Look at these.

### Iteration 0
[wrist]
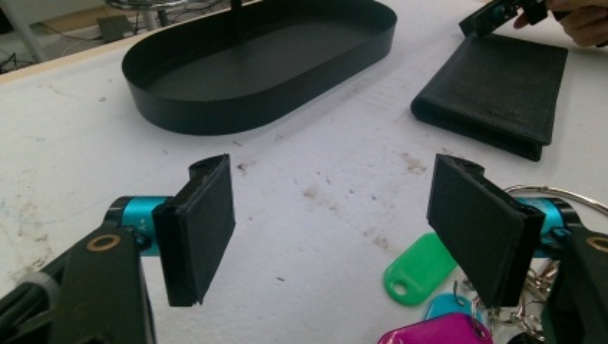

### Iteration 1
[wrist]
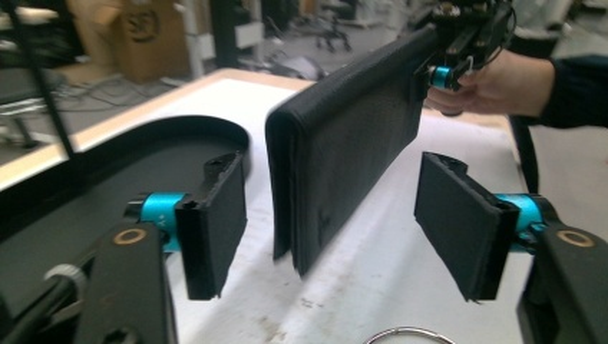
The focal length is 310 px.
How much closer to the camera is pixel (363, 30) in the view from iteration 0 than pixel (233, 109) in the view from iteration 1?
4.5 inches.
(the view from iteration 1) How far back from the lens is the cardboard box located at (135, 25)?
84.6 inches.
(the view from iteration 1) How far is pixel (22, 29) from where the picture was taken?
9.3 inches.
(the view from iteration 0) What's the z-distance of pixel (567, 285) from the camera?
2.6 inches.
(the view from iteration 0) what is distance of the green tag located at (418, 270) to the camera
6.1 inches.
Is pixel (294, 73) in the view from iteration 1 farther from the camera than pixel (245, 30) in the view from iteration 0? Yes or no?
Yes.
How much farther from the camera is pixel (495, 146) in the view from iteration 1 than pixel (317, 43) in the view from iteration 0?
2.5 inches.
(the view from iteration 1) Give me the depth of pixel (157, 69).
93.5 inches.
